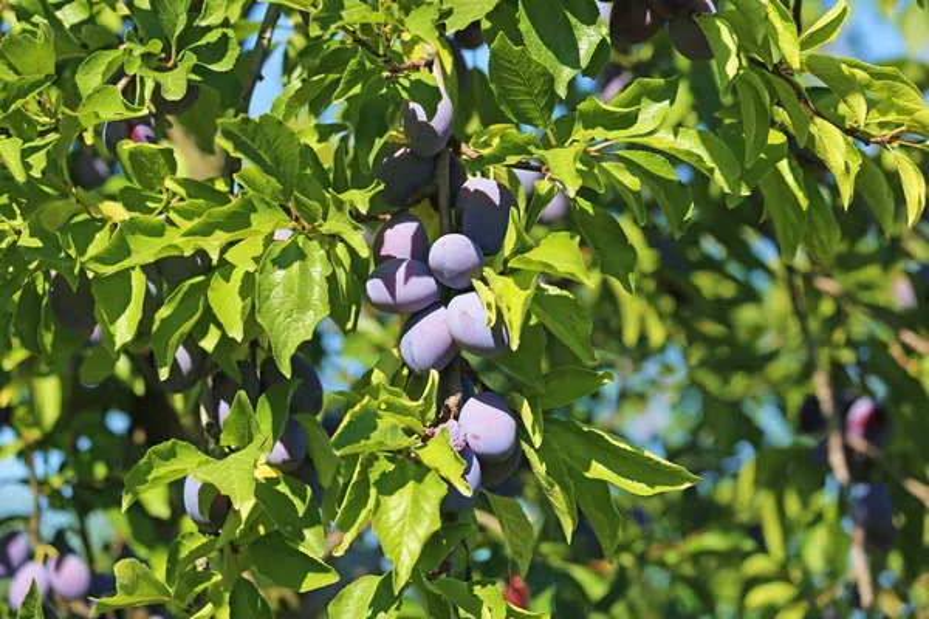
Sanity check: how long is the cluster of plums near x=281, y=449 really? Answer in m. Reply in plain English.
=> Estimated 0.107 m.
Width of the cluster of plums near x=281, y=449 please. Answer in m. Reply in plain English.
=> The cluster of plums near x=281, y=449: about 0.069 m.
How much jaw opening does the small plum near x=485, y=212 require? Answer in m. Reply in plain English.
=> roughly 0.029 m
